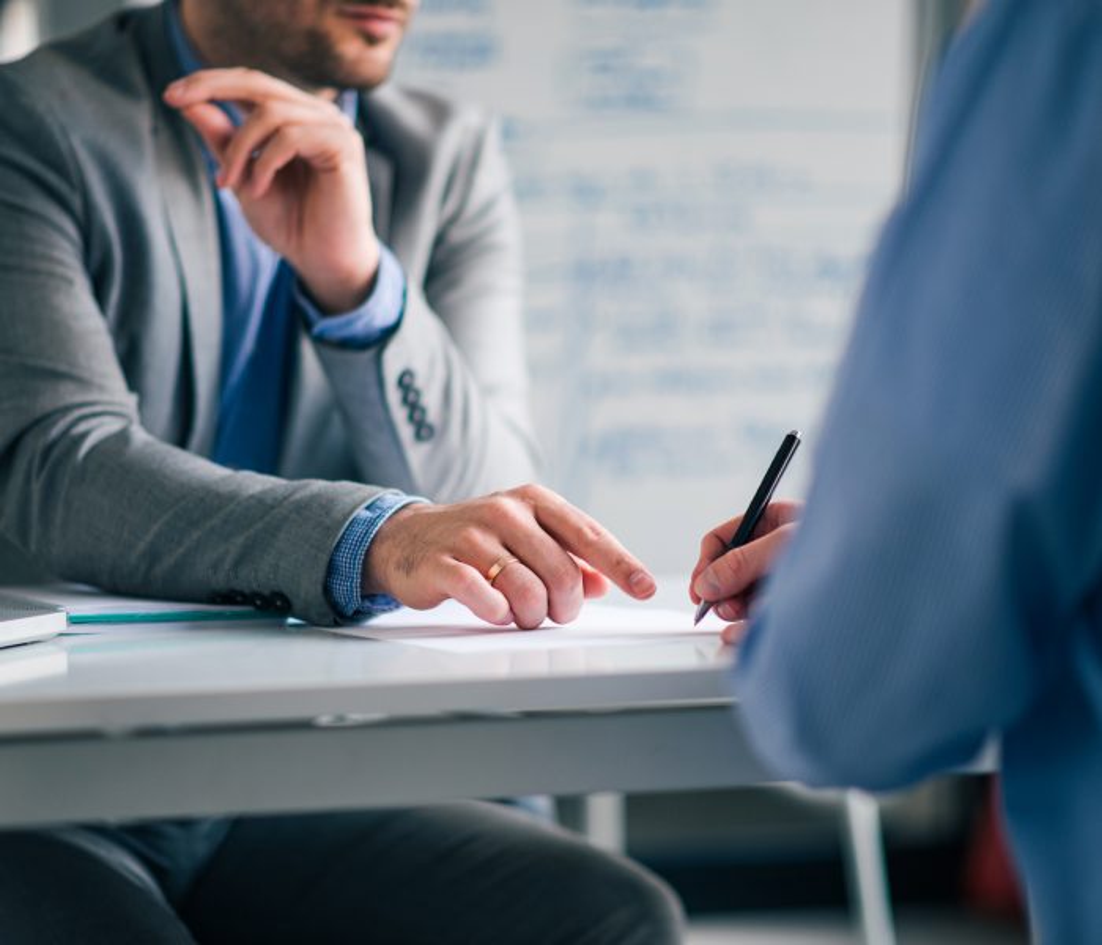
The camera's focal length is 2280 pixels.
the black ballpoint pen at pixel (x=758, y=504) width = 0.01 metres
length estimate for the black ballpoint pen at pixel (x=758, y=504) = 0.14 metres
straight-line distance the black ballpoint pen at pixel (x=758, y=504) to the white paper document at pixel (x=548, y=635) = 0.15 metres
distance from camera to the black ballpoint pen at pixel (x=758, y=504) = 1.42 metres
